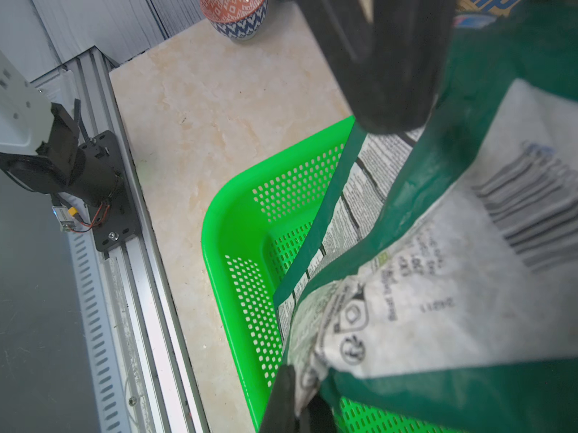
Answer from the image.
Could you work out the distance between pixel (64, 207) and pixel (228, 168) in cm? 27.7
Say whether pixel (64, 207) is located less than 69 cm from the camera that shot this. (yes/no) yes
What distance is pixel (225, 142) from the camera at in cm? 40.6
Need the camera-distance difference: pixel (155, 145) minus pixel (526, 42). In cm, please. 36.1
